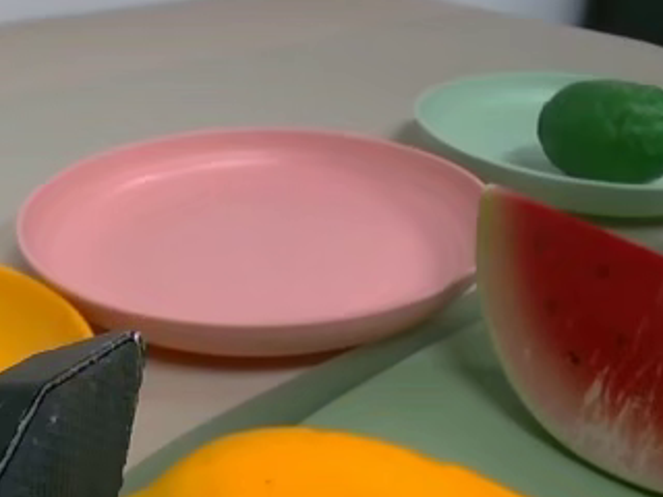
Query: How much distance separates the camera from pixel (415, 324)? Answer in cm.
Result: 29.0 cm
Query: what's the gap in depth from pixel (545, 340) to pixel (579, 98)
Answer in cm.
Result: 17.6 cm
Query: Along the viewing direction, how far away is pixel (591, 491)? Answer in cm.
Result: 22.1 cm
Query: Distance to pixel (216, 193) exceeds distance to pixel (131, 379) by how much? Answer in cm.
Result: 29.3 cm
